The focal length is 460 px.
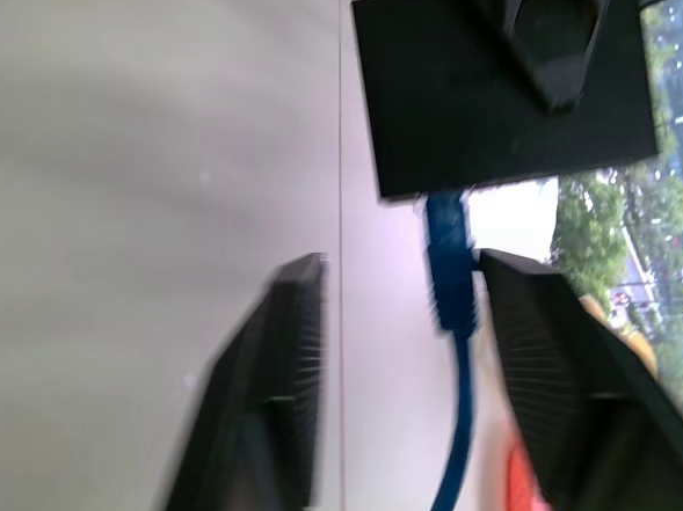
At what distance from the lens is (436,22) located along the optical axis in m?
0.105

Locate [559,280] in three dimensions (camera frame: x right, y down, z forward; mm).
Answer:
(38, 4, 79)

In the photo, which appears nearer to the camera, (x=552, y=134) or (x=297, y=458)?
(x=297, y=458)

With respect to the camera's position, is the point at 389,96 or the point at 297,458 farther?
the point at 389,96

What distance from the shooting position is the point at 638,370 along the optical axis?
0.067m

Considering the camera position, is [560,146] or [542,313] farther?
[560,146]

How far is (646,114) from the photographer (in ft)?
0.314

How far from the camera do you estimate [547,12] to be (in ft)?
0.303

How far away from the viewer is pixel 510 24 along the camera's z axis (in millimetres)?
94

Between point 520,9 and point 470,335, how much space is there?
7.0 cm

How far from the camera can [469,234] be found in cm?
9.8

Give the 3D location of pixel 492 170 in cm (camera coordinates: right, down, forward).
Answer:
(3.4, -1.9, 10.2)

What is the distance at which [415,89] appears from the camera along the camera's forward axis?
0.347 ft

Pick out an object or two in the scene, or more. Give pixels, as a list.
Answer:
- blue Ethernet cable (449, 270)

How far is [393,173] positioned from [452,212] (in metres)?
0.017

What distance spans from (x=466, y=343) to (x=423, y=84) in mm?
60

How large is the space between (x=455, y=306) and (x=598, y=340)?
0.110 feet

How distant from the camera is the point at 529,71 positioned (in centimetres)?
9.5
